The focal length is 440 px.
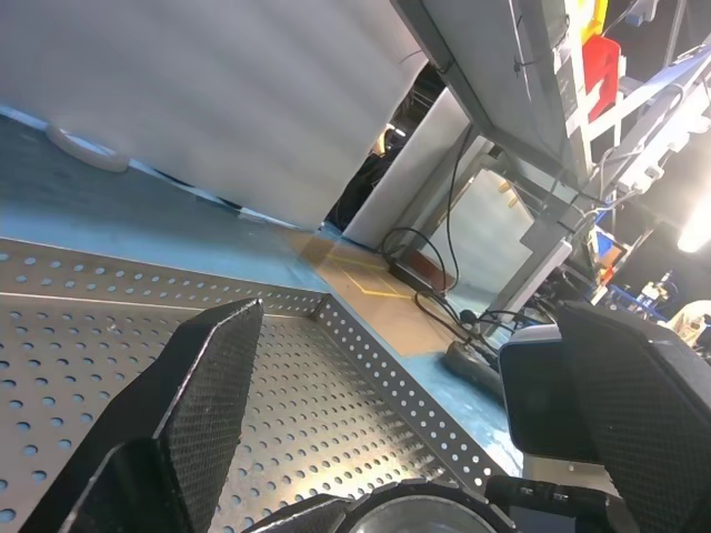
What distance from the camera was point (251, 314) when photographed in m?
0.10

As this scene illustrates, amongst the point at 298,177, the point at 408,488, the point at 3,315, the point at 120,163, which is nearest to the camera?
the point at 408,488

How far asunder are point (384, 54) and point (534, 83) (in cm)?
27.6

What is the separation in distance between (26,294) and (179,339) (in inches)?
10.80

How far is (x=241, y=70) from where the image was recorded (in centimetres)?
61.3

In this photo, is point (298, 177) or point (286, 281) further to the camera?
point (298, 177)

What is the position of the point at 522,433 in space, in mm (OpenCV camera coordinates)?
(63, 62, 164)

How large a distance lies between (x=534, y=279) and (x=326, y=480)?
78.1cm

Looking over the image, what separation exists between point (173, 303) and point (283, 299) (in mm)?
140

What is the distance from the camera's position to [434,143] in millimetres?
1066

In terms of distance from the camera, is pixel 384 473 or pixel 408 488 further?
pixel 384 473

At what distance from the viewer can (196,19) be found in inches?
21.30

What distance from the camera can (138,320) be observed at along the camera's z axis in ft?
1.08

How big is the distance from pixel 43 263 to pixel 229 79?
16.62 inches

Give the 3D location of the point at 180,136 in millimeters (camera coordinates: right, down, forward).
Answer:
(-248, -189, 616)

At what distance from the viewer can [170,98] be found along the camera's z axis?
0.58m

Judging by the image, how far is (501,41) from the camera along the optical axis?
0.55 m

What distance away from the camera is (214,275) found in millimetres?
396

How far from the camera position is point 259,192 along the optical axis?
30.04 inches

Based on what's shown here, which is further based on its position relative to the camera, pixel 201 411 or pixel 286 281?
pixel 286 281

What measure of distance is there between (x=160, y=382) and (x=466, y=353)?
0.70m

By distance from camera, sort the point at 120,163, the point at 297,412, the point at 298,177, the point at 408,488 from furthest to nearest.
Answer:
1. the point at 298,177
2. the point at 120,163
3. the point at 297,412
4. the point at 408,488

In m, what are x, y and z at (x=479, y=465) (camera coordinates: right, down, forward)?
(0.121, 0.194, 0.428)
